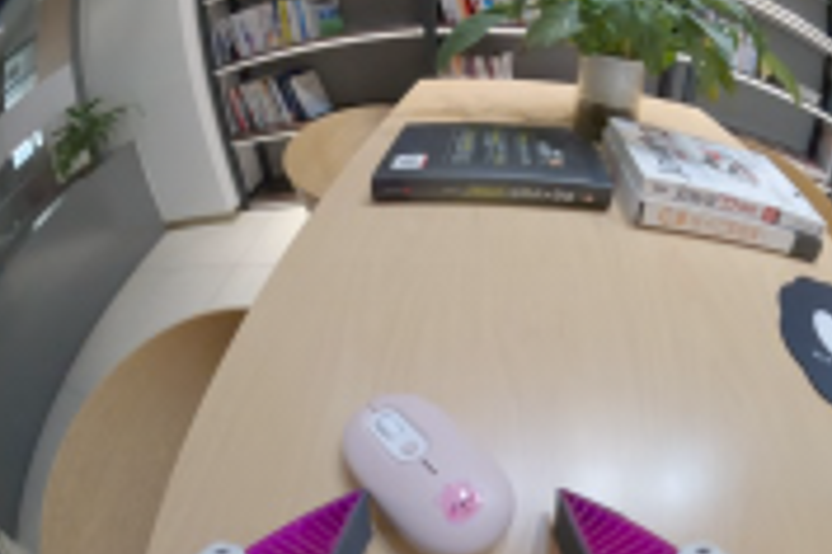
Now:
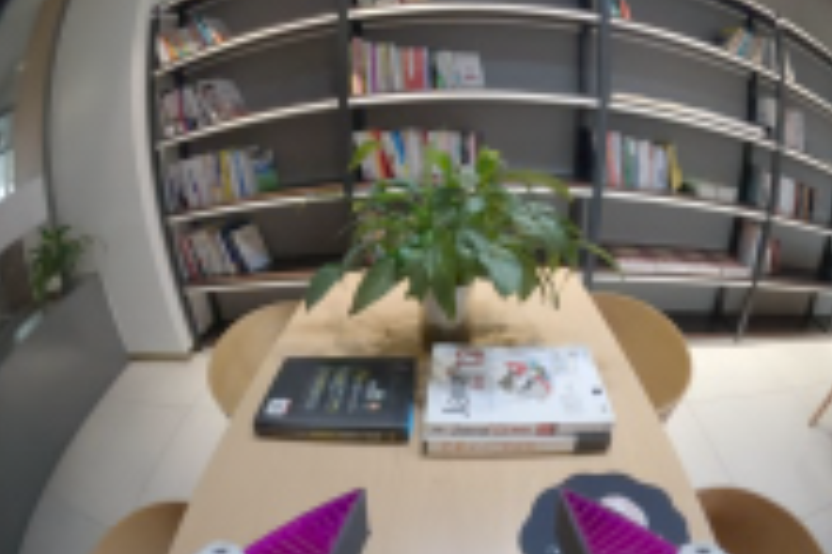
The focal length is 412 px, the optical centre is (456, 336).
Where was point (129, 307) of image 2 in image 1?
[168, 170]
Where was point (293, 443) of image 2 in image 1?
[438, 207]
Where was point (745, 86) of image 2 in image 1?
[824, 10]
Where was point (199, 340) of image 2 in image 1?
[246, 198]
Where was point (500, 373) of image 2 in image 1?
[698, 154]
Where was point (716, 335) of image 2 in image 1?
hidden
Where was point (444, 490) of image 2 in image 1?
[677, 268]
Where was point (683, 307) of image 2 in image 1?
hidden
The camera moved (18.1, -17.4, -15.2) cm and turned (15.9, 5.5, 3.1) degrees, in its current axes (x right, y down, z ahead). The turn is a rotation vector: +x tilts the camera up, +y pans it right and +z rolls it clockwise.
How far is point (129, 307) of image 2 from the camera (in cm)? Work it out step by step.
Match in image 1: (168, 170)
Lens distortion: too large to triangulate
Depth by eye ≈ 191.5 cm
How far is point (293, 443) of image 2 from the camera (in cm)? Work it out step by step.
Match in image 1: (438, 207)
Lens distortion: too large to triangulate
Depth by eye ≈ 56.9 cm
